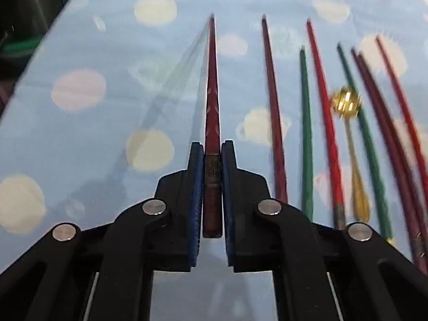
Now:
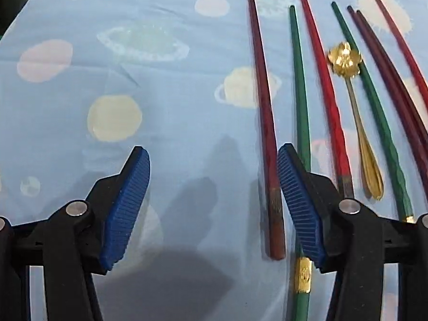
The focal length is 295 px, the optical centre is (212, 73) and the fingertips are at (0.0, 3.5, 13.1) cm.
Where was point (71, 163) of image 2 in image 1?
[112, 190]
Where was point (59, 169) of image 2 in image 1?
[101, 194]
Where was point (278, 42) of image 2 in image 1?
[290, 84]
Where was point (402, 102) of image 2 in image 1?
[392, 141]
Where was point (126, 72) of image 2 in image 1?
[157, 107]
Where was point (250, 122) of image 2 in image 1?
[265, 158]
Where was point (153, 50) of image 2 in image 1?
[180, 88]
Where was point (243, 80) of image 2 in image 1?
[260, 120]
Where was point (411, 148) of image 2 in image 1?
[397, 182]
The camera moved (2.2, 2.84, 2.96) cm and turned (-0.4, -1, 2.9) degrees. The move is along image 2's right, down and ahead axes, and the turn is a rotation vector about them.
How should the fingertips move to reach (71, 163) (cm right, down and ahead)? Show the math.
Same point in image 1: (112, 190)
Lens distortion: too large to triangulate
Estimated depth ≈ 15.2 cm
Right of the camera ≈ -8.2 cm
Down from the camera ≈ 5.2 cm
Offset = (right, down, depth) - fingertips = (-8.2, 5.2, 15.2) - (0.0, 3.5, 13.1) = (-8.2, 1.7, 2.1) cm
Between the fingers? no
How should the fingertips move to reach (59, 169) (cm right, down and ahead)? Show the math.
Same point in image 1: (101, 194)
Lens distortion: too large to triangulate
Estimated depth ≈ 14.9 cm
Right of the camera ≈ -8.9 cm
Down from the camera ≈ 5.6 cm
Offset = (right, down, depth) - fingertips = (-8.9, 5.6, 14.9) - (0.0, 3.5, 13.1) = (-8.9, 2.1, 1.8) cm
Between the fingers? no
